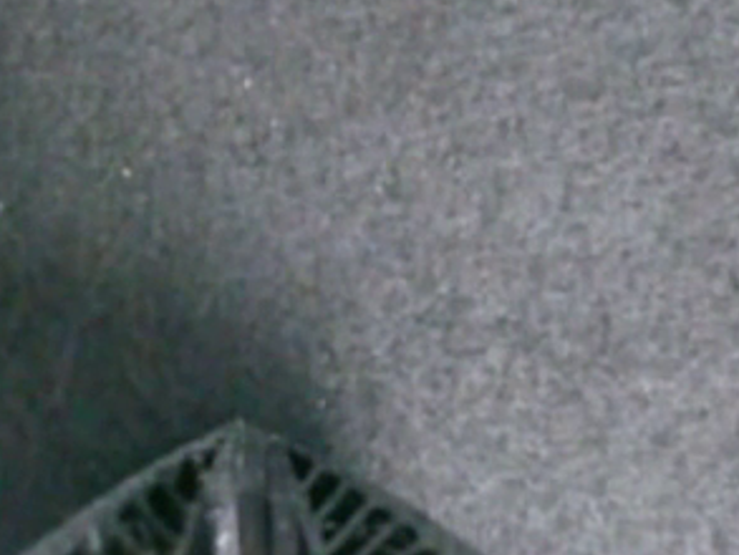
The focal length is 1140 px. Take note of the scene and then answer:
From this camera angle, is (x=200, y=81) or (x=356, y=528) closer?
(x=356, y=528)

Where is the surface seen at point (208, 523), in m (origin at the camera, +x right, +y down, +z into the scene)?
(-0.016, 0.024, 0.112)

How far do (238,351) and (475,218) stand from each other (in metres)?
0.032

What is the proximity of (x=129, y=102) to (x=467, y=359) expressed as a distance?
51 mm

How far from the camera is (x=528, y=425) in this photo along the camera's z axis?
0.135 meters

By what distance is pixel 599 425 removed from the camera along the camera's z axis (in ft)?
0.445

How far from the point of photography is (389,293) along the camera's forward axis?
13.5 centimetres

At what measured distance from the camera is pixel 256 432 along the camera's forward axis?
0.432 feet

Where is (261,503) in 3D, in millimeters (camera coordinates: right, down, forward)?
(-12, 24, 122)

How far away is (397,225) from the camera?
0.136 metres

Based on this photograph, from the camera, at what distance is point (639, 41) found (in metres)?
0.141

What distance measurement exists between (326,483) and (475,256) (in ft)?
0.116

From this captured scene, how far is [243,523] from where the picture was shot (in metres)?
0.119

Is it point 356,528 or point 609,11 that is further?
point 609,11

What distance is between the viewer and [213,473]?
115mm

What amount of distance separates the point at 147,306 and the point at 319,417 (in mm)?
24

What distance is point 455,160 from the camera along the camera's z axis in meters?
0.138

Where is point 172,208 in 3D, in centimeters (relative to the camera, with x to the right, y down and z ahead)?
(-2.3, -0.8, 13.5)

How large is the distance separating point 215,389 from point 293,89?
0.122 feet
